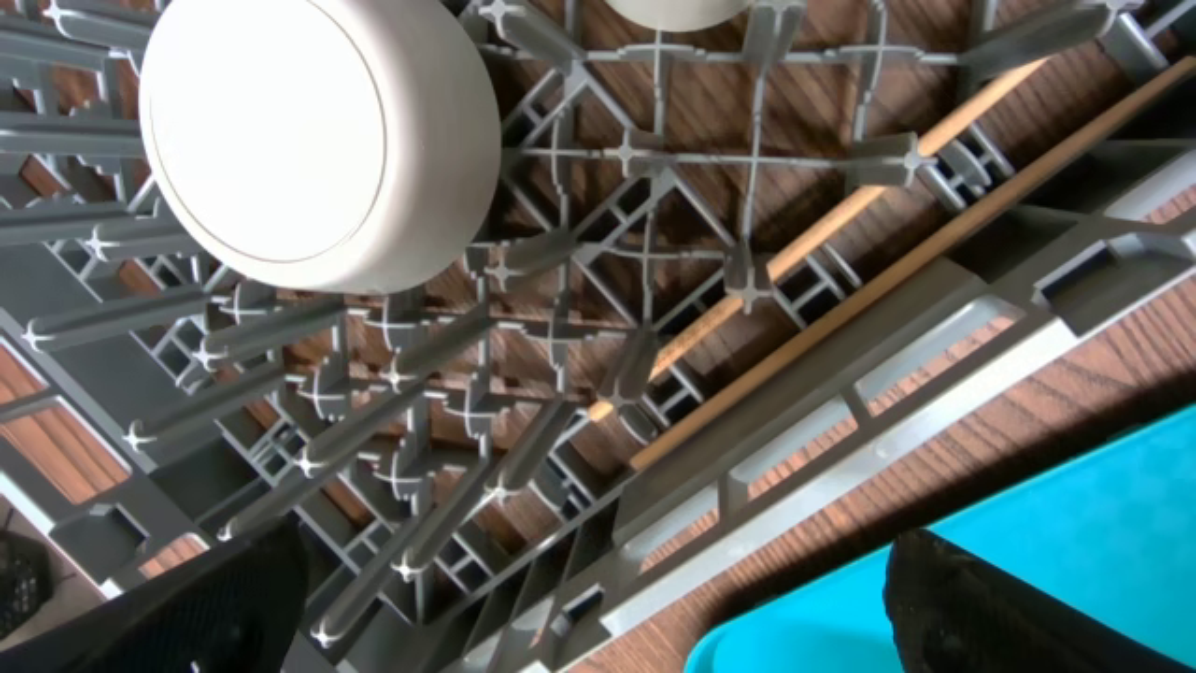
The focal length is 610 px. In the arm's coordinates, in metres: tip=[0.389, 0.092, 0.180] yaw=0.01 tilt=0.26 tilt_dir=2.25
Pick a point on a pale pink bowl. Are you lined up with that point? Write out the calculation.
Pale pink bowl: pixel (307, 129)
Spot straight below the gripper: (665, 320)
Gap right in the image ≈ -0.103 m
Gap up in the image ≈ 0.071 m
Image right, in the arm's axes = (cos(yaw), sin(yaw)) = (cos(0.01), sin(0.01)) = (1.000, 0.010)
Image up, in the arm's axes = (-sin(yaw), cos(yaw)) = (-0.010, 1.000)
Move = gap right × image right + gap up × image up = -0.103 × (1.000, 0.010) + 0.071 × (-0.010, 1.000) = (-0.104, 0.070) m
Target = tip + move = (0.389, 0.092) + (-0.104, 0.070) = (0.285, 0.162) m
Length of the move = √((-0.104)² + 0.070²) = 0.125 m
Lined up (within 0.02 m)? 0.125 ≥ 0.02, so no
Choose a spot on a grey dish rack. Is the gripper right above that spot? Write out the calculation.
Grey dish rack: pixel (468, 374)
Spot straight below the gripper: (665, 320)
Gap right in the image ≈ -0.094 m
Gap up in the image ≈ -0.033 m
Image right, in the arm's axes = (cos(yaw), sin(yaw)) = (cos(0.01), sin(0.01)) = (1.000, 0.010)
Image up, in the arm's axes = (-sin(yaw), cos(yaw)) = (-0.010, 1.000)
Move = gap right × image right + gap up × image up = -0.094 × (1.000, 0.010) + (-0.033) × (-0.010, 1.000) = (-0.094, -0.034) m
Target = tip + move = (0.389, 0.092) + (-0.094, -0.034) = (0.295, 0.058) m
Length of the move = √((-0.094)² + (-0.034)²) = 0.100 m
Lined up (within 0.02 m)? 0.100 ≥ 0.02, so no
